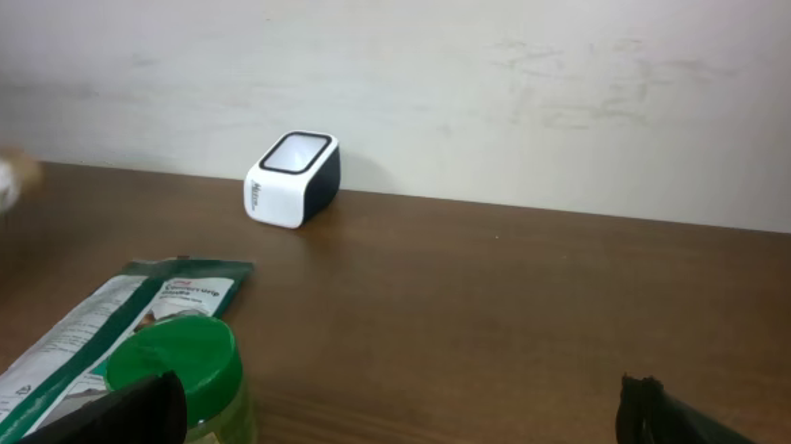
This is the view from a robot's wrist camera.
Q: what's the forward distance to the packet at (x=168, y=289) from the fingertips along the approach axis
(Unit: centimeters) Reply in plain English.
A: Only counting the approach direction, the packet at (x=168, y=289) is forward of the fingertip plane by 27.4 centimeters.
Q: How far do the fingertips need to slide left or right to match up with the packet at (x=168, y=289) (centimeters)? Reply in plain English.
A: Laterally, the packet at (x=168, y=289) lies away from the gripper tips by 20.4 centimeters to the left.
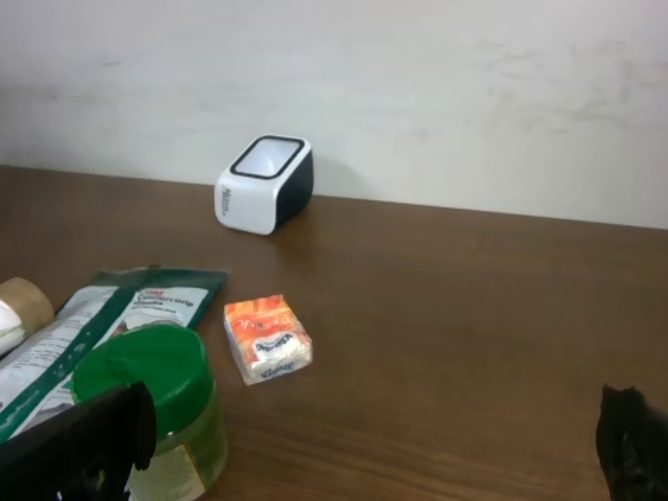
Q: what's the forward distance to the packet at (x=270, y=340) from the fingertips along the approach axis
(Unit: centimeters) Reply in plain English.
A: Only counting the approach direction, the packet at (x=270, y=340) is forward of the fingertip plane by 20.6 centimeters.
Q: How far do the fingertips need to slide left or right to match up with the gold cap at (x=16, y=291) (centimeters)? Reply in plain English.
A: Laterally, the gold cap at (x=16, y=291) lies away from the gripper tips by 28.0 centimeters to the left.
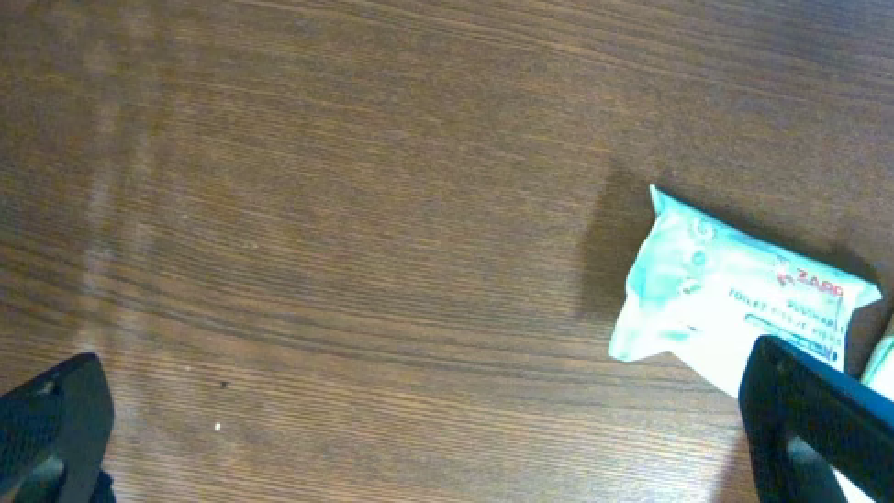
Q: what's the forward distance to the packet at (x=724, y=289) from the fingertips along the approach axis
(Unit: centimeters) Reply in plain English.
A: Only counting the approach direction, the packet at (x=724, y=289) is forward of the fingertip plane by 14.3 centimeters.
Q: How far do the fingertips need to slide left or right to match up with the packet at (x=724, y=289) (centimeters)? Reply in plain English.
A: Laterally, the packet at (x=724, y=289) lies away from the gripper tips by 13.9 centimeters to the right.
